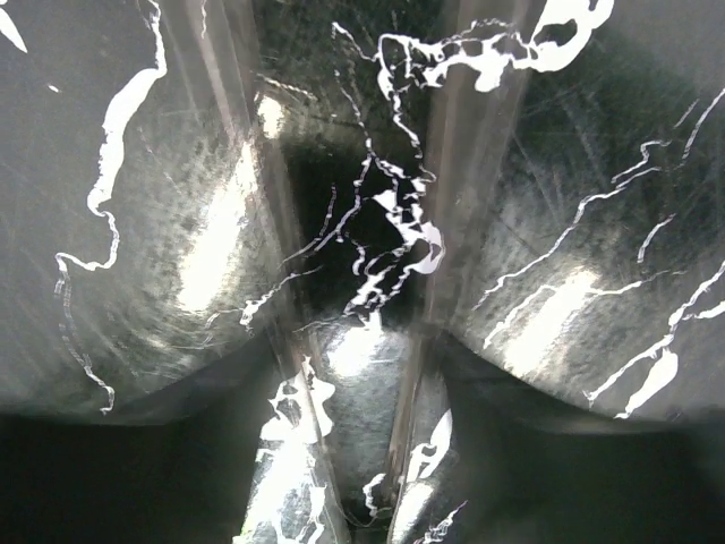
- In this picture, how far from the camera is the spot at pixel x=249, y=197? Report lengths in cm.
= 13.6
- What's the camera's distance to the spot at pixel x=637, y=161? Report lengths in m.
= 0.131
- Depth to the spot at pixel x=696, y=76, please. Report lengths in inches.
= 4.8
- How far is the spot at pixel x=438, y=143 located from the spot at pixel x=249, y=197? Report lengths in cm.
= 5.9
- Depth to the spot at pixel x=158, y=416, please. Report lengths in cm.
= 6.9
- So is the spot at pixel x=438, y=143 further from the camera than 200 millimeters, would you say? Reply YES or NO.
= NO
